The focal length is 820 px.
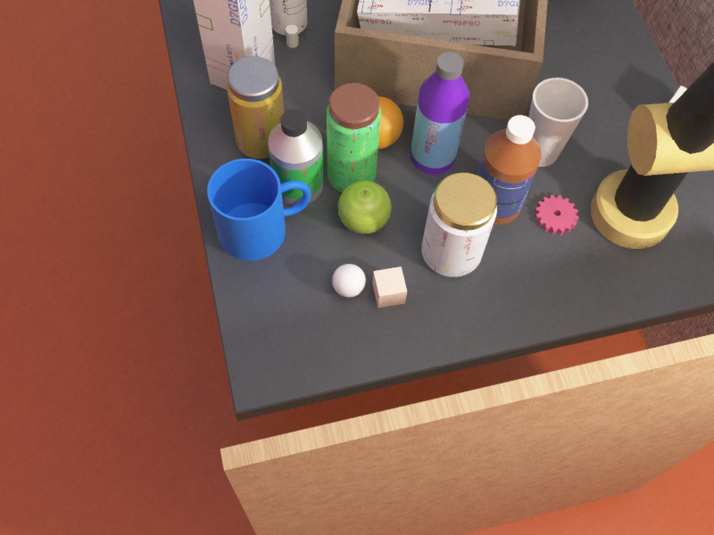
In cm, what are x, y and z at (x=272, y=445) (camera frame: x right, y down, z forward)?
(-7.6, 16.1, 73.8)

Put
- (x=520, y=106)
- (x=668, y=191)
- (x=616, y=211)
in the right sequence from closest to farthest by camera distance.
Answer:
(x=668, y=191)
(x=616, y=211)
(x=520, y=106)

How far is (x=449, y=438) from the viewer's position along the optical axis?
0.828 metres

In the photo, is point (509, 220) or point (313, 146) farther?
point (509, 220)

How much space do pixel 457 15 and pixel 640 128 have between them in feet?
0.952

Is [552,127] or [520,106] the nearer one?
[552,127]

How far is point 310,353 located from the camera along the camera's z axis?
0.949 metres

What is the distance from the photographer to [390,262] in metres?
1.006

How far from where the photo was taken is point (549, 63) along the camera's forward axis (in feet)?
3.802

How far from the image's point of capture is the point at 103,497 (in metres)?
1.557

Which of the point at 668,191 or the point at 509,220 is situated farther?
the point at 509,220

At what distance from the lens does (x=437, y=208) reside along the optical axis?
897mm

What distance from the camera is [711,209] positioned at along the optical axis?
1054 mm

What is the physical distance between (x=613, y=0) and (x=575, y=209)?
38.7cm

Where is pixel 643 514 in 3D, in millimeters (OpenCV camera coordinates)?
(552, 476, 1568)

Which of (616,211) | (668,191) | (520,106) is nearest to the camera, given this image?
(668,191)

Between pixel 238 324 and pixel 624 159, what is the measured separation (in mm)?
553

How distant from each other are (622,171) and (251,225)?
0.476 meters

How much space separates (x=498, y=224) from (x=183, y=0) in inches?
22.57

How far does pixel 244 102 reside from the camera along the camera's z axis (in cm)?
97.0

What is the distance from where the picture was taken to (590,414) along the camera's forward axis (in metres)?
0.889

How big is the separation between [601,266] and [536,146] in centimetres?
18.2

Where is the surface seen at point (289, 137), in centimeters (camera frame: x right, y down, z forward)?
(-7.8, -15.0, 94.4)
